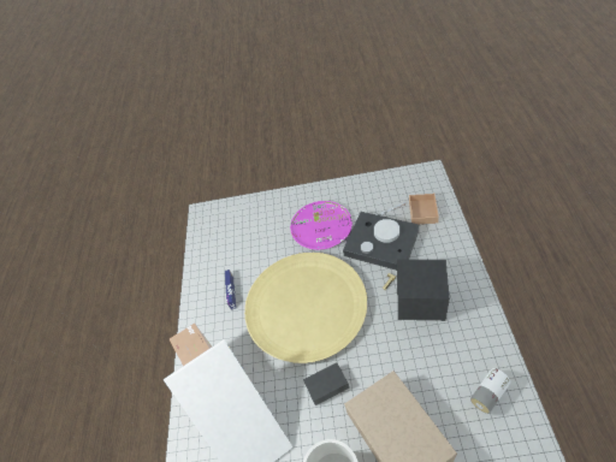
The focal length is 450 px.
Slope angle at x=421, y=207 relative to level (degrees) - 0°
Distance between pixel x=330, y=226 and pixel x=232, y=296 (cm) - 25.2cm
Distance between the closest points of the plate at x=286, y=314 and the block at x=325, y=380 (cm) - 1.6cm
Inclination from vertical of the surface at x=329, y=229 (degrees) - 90°
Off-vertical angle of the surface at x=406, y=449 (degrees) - 90°
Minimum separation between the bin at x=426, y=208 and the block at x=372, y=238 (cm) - 1.2cm
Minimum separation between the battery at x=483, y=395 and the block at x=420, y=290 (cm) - 10.9cm
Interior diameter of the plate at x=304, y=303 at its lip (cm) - 22.6cm
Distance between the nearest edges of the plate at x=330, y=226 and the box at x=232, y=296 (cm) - 14.6cm
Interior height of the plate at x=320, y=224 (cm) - 0.8cm
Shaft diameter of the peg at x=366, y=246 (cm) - 2.4cm
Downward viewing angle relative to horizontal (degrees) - 51°
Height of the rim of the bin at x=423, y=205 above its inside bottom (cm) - 1.8cm
